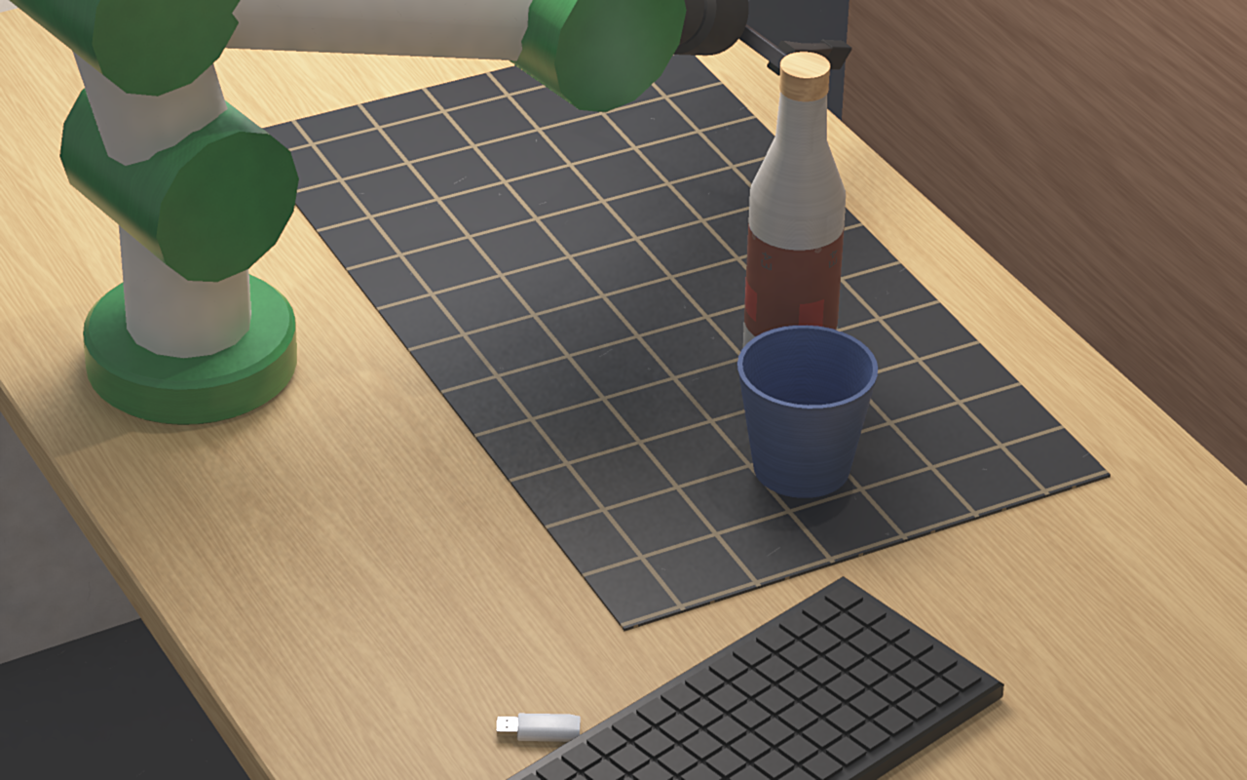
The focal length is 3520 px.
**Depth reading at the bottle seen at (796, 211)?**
2.18 meters

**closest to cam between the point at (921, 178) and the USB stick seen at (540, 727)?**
The USB stick seen at (540, 727)

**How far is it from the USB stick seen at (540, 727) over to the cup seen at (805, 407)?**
0.27 meters

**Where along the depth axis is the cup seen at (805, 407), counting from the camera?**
2.12 meters

